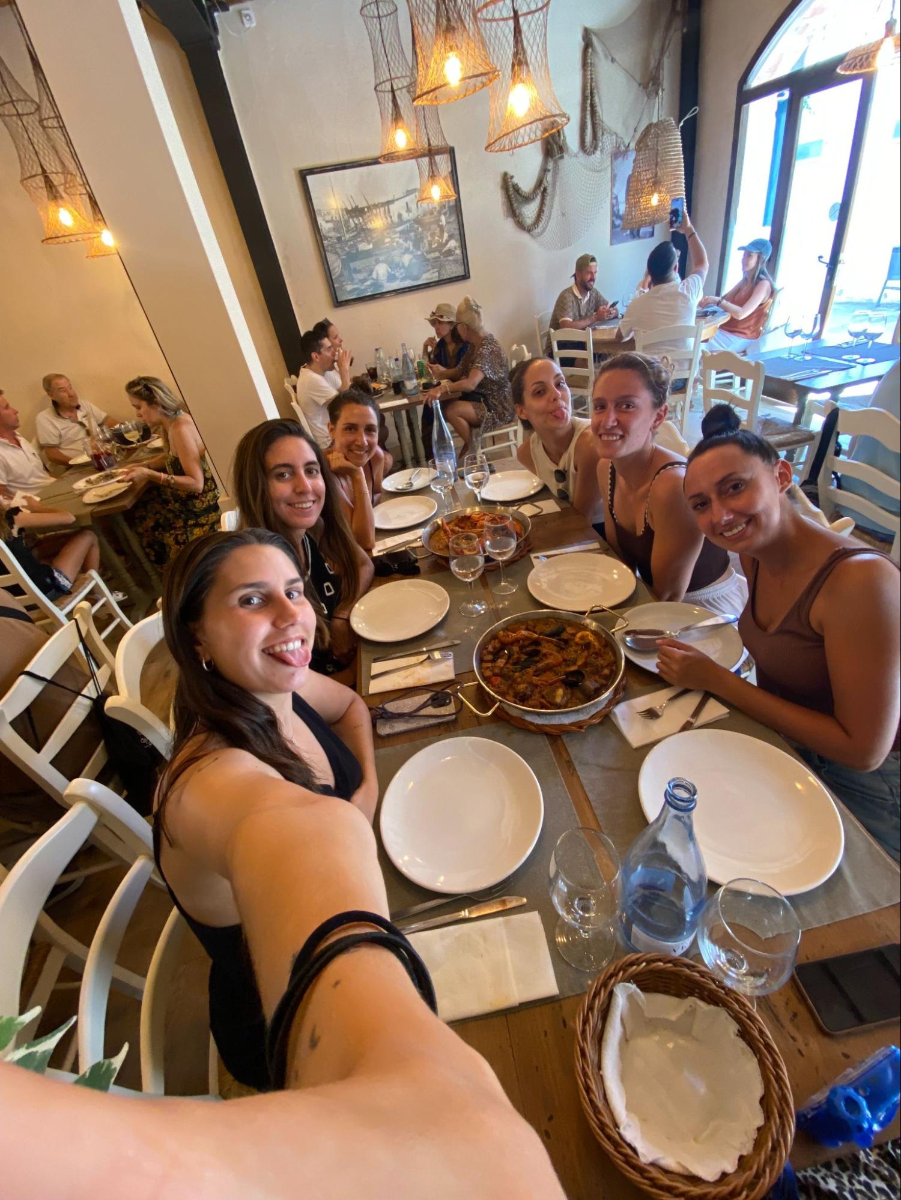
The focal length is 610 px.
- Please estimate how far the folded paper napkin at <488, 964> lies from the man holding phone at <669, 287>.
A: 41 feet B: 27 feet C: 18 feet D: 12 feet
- D: 12 feet
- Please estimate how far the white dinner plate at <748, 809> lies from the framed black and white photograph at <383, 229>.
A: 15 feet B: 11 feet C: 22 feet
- A: 15 feet
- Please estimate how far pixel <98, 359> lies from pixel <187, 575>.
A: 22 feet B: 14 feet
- B: 14 feet
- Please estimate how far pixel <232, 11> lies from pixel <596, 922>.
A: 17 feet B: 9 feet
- A: 17 feet
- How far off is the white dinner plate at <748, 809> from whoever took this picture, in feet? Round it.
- 3 feet.
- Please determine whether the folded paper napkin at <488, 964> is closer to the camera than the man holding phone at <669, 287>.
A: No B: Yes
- B: Yes
